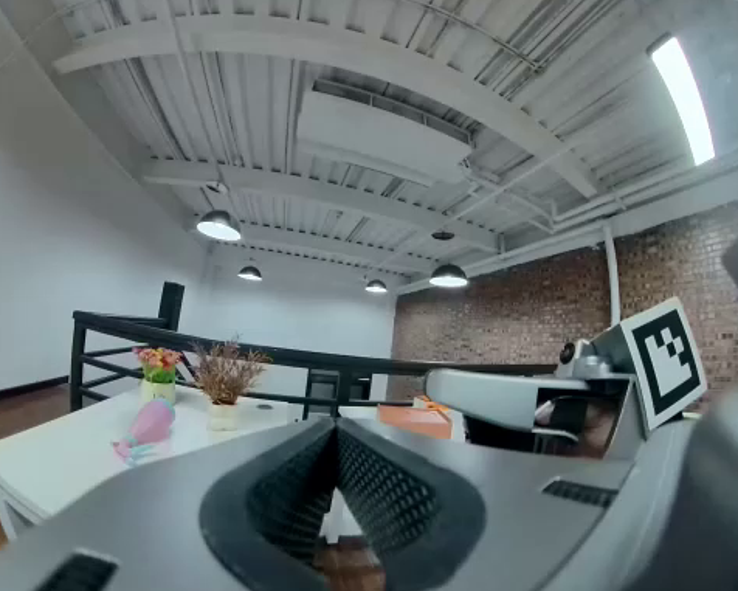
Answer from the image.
The spray bottle at pixel (143,430) sits 0.51 m from the camera.
Between the point at (313,89) and the point at (250,214), the greater distance from the camera belongs to the point at (250,214).
Between the point at (143,155) and the point at (441,324), the one closer to the camera is the point at (143,155).
The Euclidean distance from the spray bottle at pixel (143,430) to the point at (143,155) measures 5.06 m.
The estimated distance from the point at (441,324) to the point at (313,89) is 6.73 m.
The camera's distance to the point at (445,303) comes out to 7.25 m.
Comparing the point at (348,183) and the point at (478,221), the more distant object is the point at (478,221).
